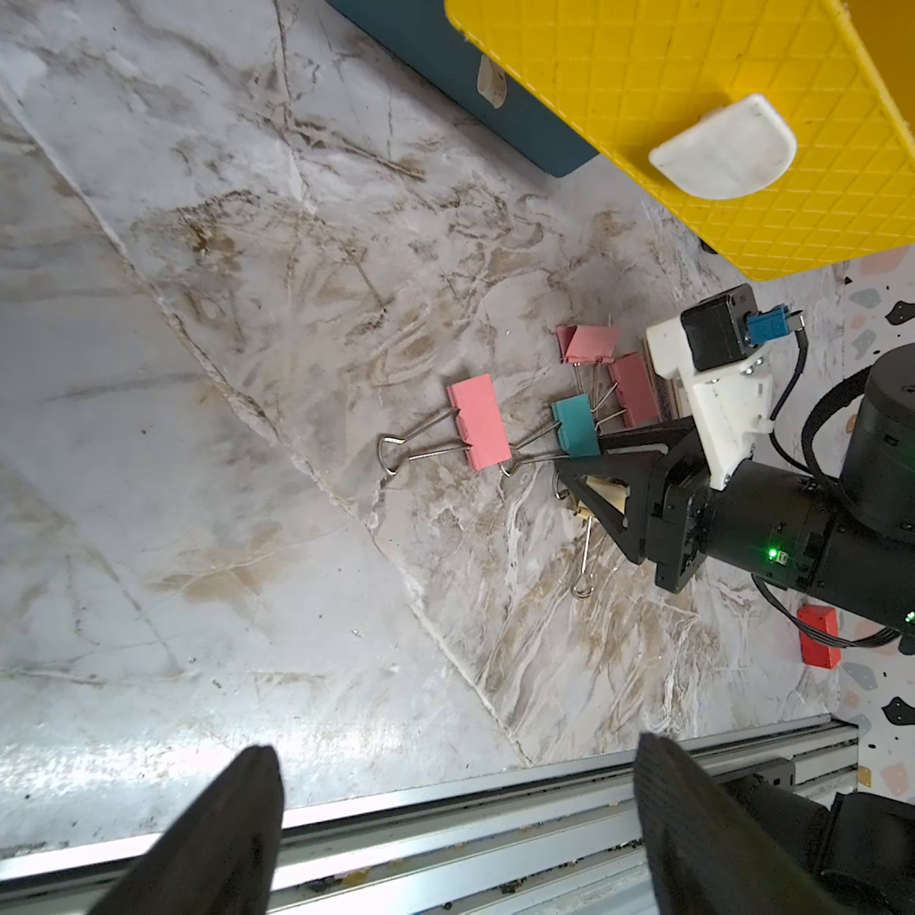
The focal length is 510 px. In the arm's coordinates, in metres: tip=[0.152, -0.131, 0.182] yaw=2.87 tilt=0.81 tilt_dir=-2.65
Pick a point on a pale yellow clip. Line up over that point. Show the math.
Pale yellow clip: at (608, 496)
Where the gripper would land: (231, 614)
Gap right in the image ≈ 0.235 m
Gap up in the image ≈ 0.052 m
Image right, in the arm's axes = (cos(yaw), sin(yaw)) = (cos(2.87), sin(2.87)) = (-0.963, 0.268)
Image up, in the arm's axes = (-sin(yaw), cos(yaw)) = (-0.268, -0.963)
Move = gap right × image right + gap up × image up = 0.235 × (-0.963, 0.268) + 0.052 × (-0.268, -0.963) = (-0.240, 0.013) m
Goal = tip + move = (0.152, -0.131) + (-0.240, 0.013) = (-0.088, -0.118) m
Length of the move = √((-0.240)² + 0.013²) = 0.240 m
Lined up before the move (within 0.02 m)? 0.240 ≥ 0.02, so no
